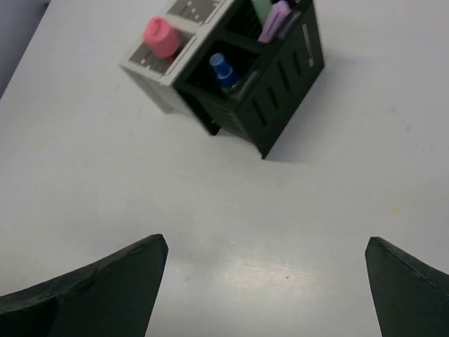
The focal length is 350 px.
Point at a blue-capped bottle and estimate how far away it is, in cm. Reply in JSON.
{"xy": [228, 81], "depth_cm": 44.2}
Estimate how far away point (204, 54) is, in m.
0.462
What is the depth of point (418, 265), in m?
0.108
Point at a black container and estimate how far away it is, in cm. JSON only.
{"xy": [279, 72], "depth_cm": 45.8}
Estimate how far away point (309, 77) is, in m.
0.539
